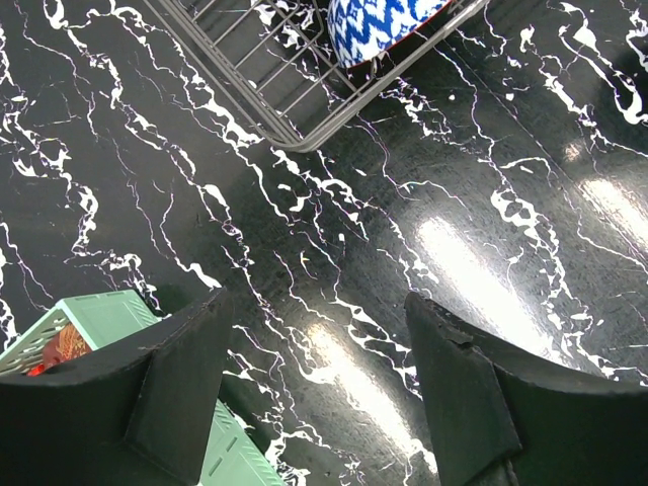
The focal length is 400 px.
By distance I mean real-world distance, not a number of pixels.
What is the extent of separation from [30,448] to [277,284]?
0.304 meters

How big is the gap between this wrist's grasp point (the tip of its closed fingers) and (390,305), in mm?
204

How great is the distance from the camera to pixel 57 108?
380 mm

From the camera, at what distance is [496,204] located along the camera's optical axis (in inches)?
13.25

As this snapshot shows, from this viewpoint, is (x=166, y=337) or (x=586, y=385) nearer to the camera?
(x=586, y=385)

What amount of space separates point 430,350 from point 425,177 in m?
0.249

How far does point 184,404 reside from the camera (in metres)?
0.095

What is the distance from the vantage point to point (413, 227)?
1.124 ft

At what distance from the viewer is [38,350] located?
0.314 metres

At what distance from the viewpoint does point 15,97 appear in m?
0.385

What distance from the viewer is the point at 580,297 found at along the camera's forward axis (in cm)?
32.7

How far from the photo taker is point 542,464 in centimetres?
6.4

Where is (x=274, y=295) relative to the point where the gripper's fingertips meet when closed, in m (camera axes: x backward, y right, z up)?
(-0.203, -0.043, -0.024)

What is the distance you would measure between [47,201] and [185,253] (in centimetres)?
15.0

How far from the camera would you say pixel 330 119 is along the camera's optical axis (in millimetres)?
347

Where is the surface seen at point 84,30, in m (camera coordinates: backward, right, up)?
(-0.380, -0.235, 0.210)

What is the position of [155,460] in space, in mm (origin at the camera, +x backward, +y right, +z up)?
(-78, -34, -43)

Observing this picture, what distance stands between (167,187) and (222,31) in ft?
0.507

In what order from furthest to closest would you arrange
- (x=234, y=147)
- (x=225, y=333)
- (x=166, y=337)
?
(x=234, y=147) → (x=225, y=333) → (x=166, y=337)

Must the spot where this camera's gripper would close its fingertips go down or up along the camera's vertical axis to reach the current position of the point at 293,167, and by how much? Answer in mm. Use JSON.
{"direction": "up", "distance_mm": 90}

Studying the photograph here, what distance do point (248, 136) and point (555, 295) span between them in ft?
0.987

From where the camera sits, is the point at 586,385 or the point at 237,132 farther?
the point at 237,132

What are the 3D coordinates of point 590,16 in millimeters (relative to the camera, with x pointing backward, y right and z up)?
(-334, 227, 197)

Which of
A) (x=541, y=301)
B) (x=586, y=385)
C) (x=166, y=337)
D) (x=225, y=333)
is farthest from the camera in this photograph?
(x=541, y=301)

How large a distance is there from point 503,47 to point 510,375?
13.97 inches

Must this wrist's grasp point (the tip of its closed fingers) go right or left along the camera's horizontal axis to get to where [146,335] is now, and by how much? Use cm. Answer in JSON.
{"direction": "left", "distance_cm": 4.1}
